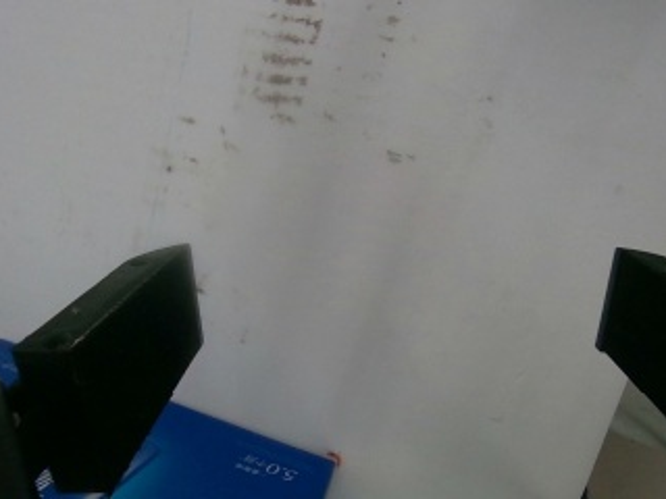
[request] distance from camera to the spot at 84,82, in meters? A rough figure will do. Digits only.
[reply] 0.28
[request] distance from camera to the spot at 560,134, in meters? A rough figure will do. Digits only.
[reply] 0.24
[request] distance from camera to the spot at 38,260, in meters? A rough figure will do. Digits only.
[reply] 0.30
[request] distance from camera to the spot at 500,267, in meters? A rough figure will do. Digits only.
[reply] 0.25
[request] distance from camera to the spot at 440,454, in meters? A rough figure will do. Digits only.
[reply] 0.27
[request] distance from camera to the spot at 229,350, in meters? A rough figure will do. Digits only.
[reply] 0.29
